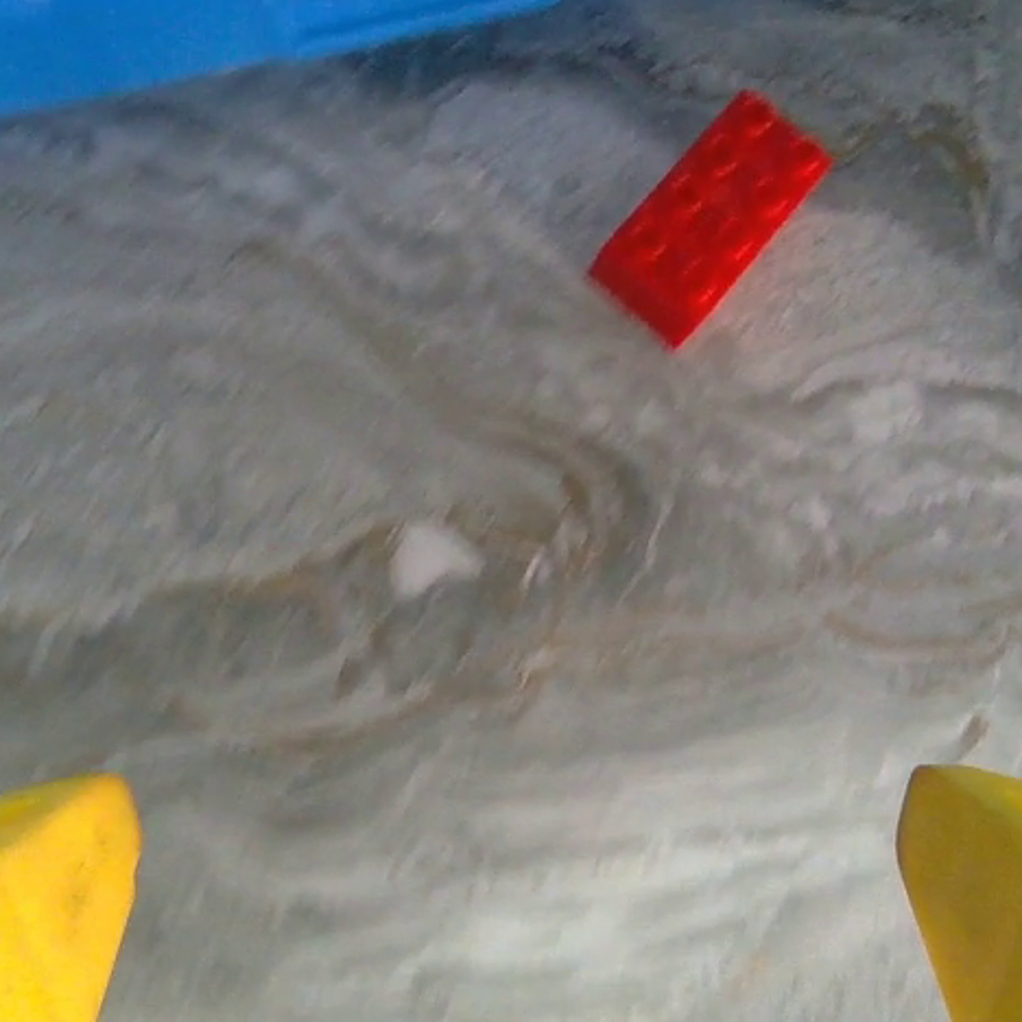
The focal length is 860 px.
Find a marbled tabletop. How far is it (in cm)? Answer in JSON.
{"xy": [341, 697], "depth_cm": 20.5}
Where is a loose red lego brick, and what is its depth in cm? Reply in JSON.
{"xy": [710, 217], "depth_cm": 21.8}
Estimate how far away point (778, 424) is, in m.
0.233
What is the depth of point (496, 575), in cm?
21.5
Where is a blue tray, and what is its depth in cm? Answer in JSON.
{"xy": [123, 40], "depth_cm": 18.1}
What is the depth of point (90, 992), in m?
0.085
